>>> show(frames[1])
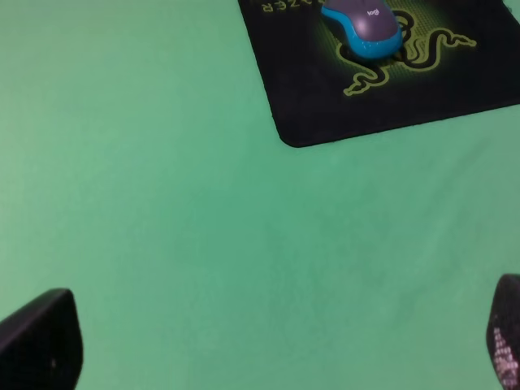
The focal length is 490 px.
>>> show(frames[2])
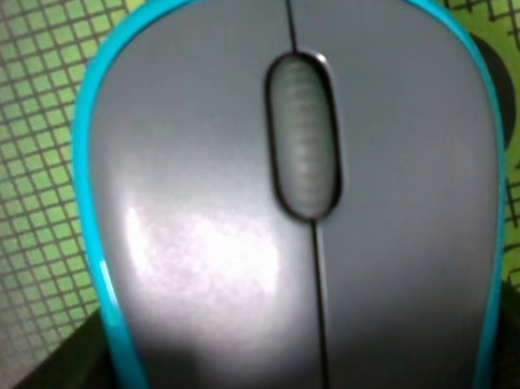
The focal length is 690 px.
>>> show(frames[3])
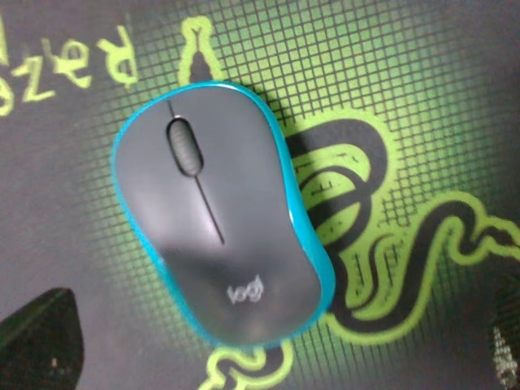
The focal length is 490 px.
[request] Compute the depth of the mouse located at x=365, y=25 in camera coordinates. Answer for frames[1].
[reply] 18.8 inches
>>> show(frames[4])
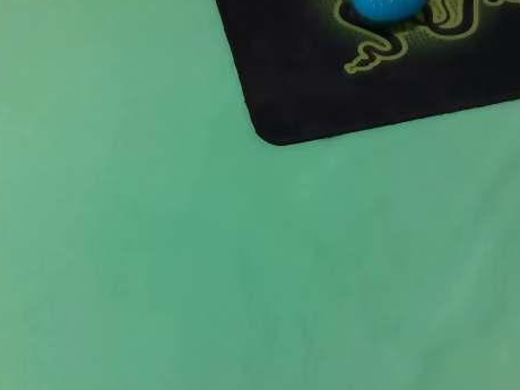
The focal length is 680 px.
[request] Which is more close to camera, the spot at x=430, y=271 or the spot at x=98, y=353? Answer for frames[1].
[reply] the spot at x=98, y=353
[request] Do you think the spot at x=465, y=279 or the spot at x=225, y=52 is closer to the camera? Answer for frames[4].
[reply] the spot at x=465, y=279
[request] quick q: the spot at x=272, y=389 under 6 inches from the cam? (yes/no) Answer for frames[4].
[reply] no
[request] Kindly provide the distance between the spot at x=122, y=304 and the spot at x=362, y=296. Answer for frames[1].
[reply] 11.0 inches
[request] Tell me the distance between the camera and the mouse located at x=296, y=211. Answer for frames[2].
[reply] 3.3 inches
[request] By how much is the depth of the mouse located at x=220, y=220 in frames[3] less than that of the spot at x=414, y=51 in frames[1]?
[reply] 14.6 inches
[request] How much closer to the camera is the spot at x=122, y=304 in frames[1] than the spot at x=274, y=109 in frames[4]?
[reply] 13.8 inches
